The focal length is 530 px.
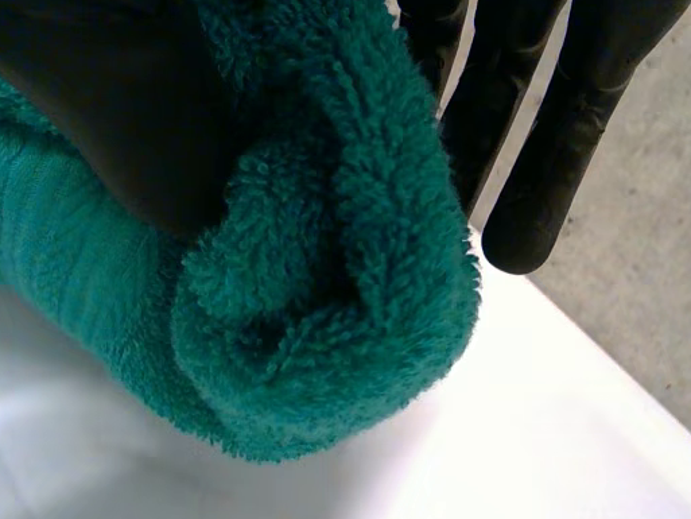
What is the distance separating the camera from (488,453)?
265 mm

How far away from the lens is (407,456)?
0.746 feet

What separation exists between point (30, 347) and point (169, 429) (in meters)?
0.05

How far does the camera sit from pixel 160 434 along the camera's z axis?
167 mm

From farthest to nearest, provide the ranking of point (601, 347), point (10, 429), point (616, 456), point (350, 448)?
point (601, 347)
point (616, 456)
point (350, 448)
point (10, 429)

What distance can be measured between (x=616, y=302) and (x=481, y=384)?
0.31 metres

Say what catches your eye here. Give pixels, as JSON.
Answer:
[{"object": "towel", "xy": [319, 290]}]

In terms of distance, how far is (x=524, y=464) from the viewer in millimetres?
278

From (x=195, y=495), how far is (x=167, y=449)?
1.7cm

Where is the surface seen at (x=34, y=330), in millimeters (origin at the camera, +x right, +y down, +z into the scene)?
(-99, 23, 169)

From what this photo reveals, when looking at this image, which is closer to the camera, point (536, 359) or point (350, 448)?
point (350, 448)

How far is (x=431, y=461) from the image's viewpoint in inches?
9.22

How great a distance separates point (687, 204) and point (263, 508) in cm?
51.6

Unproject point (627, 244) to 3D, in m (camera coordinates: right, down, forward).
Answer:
(0.291, -0.015, 0.541)

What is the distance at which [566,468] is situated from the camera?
30.1 centimetres

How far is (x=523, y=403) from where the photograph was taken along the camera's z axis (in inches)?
13.07

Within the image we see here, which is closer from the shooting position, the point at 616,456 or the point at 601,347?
the point at 616,456

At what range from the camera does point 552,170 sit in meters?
0.12
